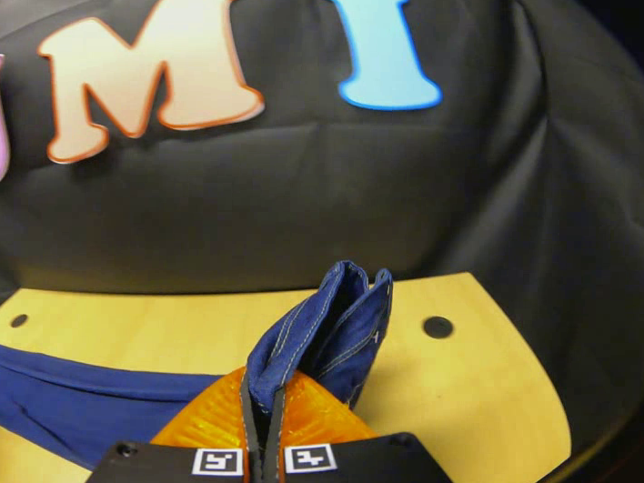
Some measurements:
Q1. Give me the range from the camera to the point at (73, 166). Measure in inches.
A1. Around 14.2 in

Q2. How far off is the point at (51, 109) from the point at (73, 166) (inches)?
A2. Around 5.5 in

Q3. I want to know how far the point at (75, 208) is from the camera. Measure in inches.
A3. Around 16.0 in

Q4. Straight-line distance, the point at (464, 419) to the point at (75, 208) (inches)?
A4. Around 30.5 in

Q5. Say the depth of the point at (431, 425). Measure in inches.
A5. Around 11.8 in

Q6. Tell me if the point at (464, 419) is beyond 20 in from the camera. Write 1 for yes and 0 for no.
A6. 0

